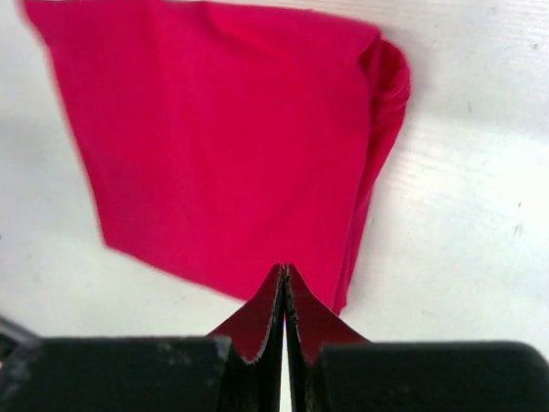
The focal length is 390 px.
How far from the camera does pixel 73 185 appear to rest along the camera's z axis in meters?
0.372

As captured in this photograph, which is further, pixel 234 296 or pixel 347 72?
pixel 234 296

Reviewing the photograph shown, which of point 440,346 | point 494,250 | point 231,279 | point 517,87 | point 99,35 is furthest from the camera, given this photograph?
point 231,279

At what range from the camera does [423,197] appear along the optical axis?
23.9cm

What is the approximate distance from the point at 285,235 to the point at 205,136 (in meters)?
0.087

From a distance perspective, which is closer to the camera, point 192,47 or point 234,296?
point 192,47

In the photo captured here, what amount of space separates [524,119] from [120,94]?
0.846 ft

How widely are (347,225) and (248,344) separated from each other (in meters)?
0.180

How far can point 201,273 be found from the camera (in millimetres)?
326

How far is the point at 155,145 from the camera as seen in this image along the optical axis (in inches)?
11.39

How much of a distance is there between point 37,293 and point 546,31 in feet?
1.850

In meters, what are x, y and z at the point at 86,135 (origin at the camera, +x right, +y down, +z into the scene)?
(-0.150, -0.056, 0.312)

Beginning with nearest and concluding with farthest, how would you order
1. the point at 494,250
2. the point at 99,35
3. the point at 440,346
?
the point at 440,346
the point at 494,250
the point at 99,35

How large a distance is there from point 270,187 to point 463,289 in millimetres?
147

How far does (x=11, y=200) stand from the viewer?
427 millimetres

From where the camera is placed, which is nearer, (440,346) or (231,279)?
(440,346)

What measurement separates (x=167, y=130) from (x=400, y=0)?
0.171 meters

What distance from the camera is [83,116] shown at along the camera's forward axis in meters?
0.305

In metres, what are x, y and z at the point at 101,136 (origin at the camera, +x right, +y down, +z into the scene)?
(-0.135, -0.054, 0.306)

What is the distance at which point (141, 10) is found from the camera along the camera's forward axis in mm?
241

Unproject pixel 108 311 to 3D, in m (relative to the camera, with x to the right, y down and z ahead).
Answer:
(-0.190, 0.121, 0.441)

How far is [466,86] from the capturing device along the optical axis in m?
0.204

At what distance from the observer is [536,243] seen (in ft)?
0.726
